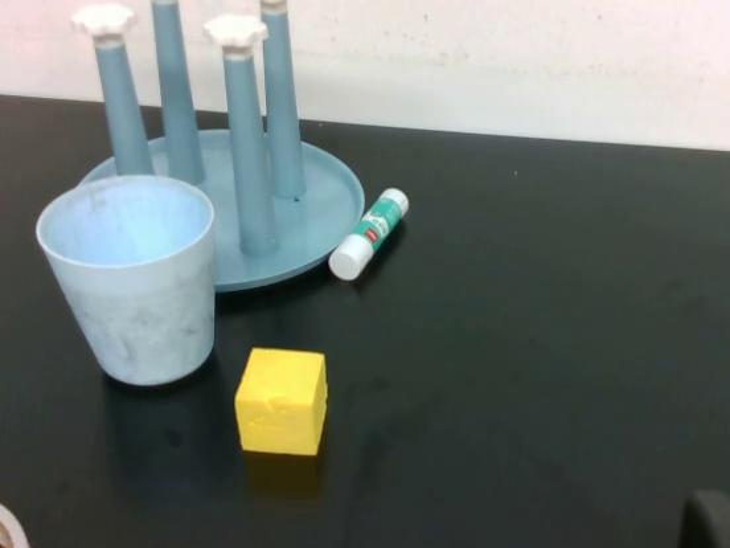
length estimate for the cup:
10.0cm
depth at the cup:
34.3cm
